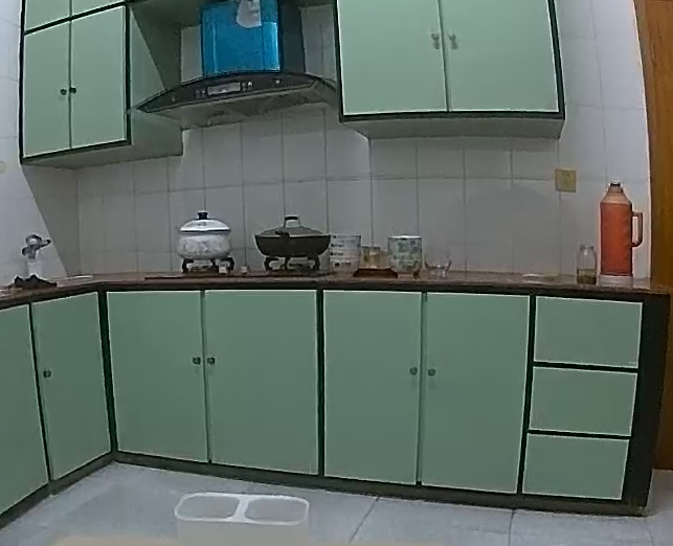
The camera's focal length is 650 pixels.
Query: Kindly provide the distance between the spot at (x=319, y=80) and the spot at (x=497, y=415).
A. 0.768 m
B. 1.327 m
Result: B.
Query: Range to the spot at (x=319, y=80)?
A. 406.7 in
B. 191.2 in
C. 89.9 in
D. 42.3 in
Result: C.
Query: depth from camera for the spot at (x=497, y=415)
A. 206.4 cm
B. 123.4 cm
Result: A.
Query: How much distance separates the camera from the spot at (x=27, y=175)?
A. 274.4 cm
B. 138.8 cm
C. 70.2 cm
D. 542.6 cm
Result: A.
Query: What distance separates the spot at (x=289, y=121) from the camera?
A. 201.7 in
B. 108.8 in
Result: B.
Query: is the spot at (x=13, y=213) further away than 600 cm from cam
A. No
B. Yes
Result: A.
